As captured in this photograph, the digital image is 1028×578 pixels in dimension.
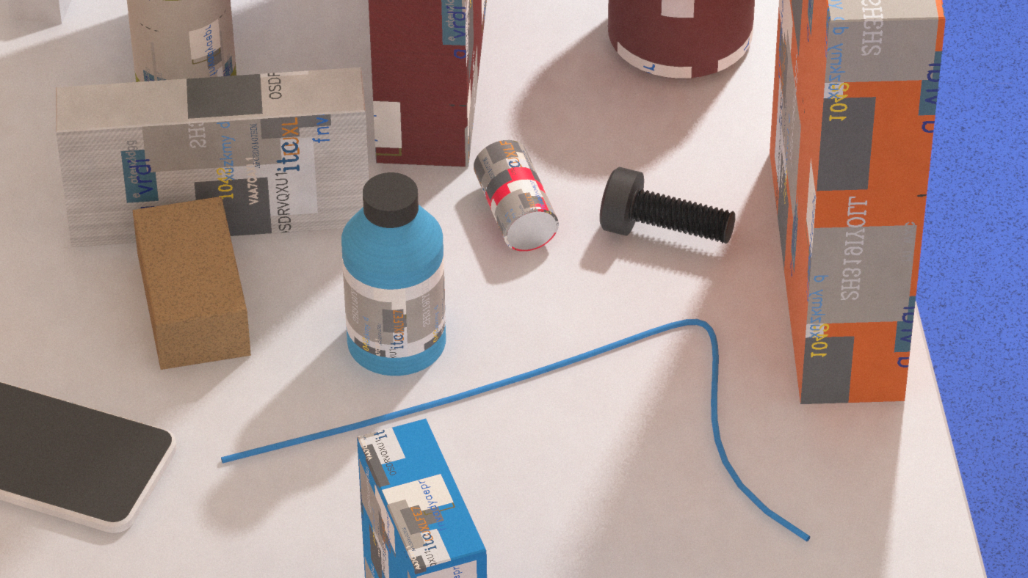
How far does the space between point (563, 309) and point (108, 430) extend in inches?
10.61

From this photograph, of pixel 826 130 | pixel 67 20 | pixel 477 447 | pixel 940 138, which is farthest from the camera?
pixel 940 138

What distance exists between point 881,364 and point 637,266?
17.1 cm

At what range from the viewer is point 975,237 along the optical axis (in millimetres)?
2940

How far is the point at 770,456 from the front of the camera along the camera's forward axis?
1.977m

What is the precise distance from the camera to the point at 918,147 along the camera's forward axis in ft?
6.113

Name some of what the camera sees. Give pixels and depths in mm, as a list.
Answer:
- bolt (658,210): 2076 mm

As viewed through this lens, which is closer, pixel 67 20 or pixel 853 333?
pixel 853 333

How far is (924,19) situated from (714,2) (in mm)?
354

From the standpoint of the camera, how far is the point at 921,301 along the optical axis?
289.0 centimetres

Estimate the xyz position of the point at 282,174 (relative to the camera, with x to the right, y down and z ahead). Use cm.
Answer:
(-13.2, -6.6, 206.5)

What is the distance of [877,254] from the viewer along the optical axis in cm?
191.9

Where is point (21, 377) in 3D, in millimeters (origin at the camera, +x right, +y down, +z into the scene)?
(-275, 49, 2021)

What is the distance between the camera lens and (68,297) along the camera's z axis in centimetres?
206.4

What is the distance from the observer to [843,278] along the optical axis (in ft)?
6.336

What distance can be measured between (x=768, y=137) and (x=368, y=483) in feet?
1.572

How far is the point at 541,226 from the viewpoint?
207.6 cm

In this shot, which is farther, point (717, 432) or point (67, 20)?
point (67, 20)
